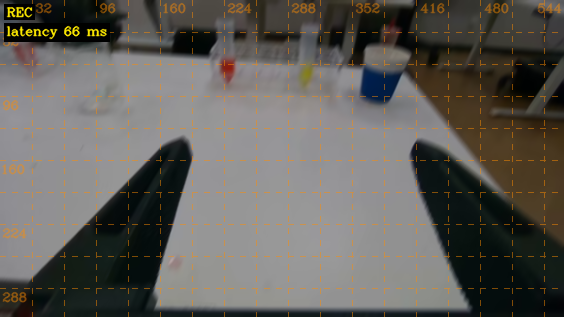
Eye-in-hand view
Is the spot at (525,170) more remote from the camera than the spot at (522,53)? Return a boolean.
False
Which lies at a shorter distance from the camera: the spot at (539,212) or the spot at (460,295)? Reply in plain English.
the spot at (460,295)
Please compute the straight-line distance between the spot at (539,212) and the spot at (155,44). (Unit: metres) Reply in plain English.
approx 2.5 m
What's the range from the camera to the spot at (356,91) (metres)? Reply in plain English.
It's roughly 0.6 m from the lens.
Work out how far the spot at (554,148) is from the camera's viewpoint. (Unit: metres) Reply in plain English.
I'd say 1.8 m.
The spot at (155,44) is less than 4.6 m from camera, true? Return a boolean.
True
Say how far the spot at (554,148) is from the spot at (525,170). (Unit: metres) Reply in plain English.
The distance is about 0.4 m.
